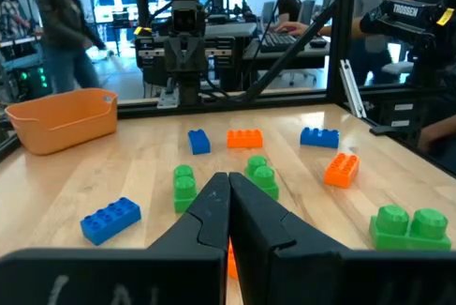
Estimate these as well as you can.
(1) To push the green block @ (397, 234) off the farther of the photo's left and right edges, which side of it do I poke, left or right?
Solution: Right
(2) If a wiper moved rightward across the whole photo, which would it pass later, the green block @ (397, 234) or the blue block @ (104, 224)?
Solution: The green block
(3) Reading the photo as a north-up map, which of the orange block @ (341, 172) or the blue block @ (104, 224) would you reach first when walking in from its southern edge?
Solution: The blue block
(4) Which thirds line would the blue block @ (104, 224) have to cross the centre of the frame to reach: left or right?
Solution: Right
(5) Which side of centre would the orange block @ (341, 172) appear on in a copy of this photo wrongly mirrored left-to-right once, left or right?
Solution: Left
